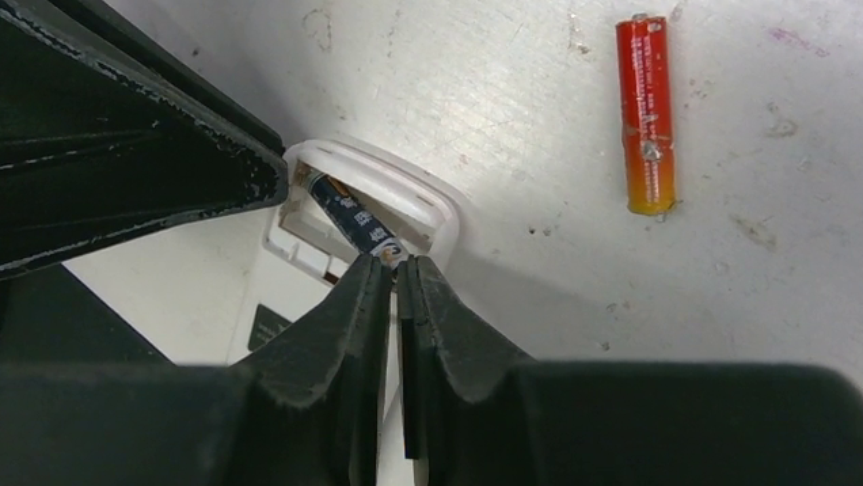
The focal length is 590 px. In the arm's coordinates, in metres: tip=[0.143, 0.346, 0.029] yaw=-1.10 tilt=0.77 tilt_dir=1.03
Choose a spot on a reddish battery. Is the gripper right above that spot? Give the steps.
Reddish battery: pixel (642, 33)
Going straight down, the gripper lands at: (392, 264)
Gap right in the image ≈ 0.053 m
Gap up in the image ≈ 0.056 m
Image right, in the arm's axes = (cos(yaw), sin(yaw)) = (cos(-1.10), sin(-1.10)) = (0.454, -0.891)
Image up, in the arm's axes = (-sin(yaw), cos(yaw)) = (0.891, 0.454)
Move = gap right * image right + gap up * image up = 0.053 * (0.454, -0.891) + 0.056 * (0.891, 0.454) = (0.074, -0.022) m
Target = tip + move = (0.143, 0.346) + (0.074, -0.022) = (0.217, 0.324) m
Distance to move = sqrt(0.074^2 + (-0.022)^2) = 0.077 m
Lined up (within 0.02 m)? 0.077 >= 0.02, so no
